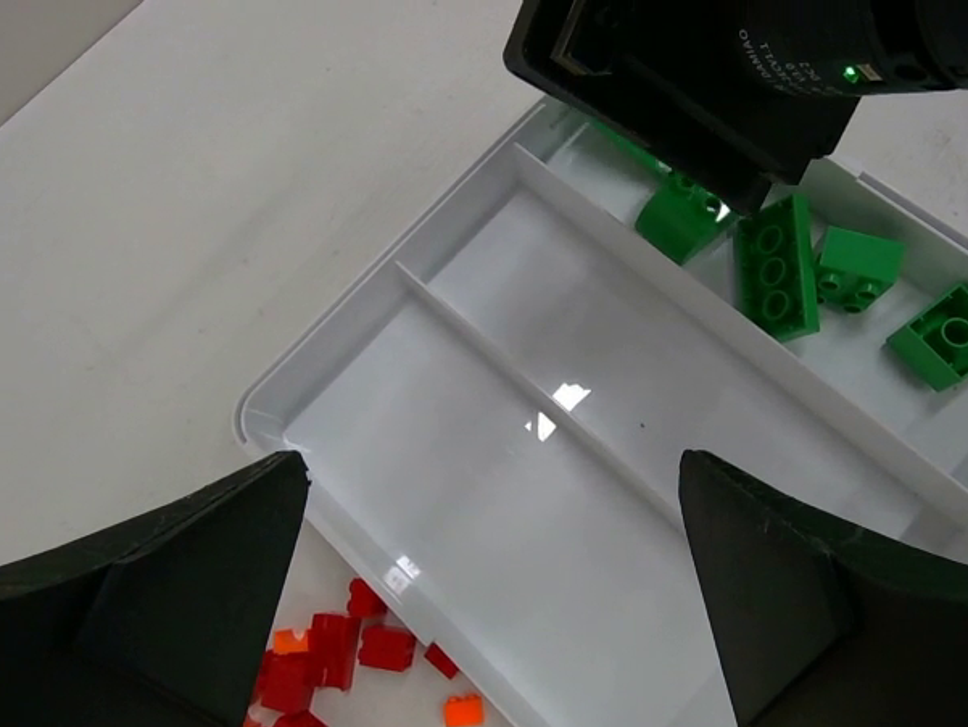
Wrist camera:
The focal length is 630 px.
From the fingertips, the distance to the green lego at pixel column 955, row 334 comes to 0.23 m.
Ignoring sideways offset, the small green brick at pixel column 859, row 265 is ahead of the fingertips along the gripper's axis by 0.13 m.
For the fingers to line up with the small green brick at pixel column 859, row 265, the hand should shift 0.15 m to the right.
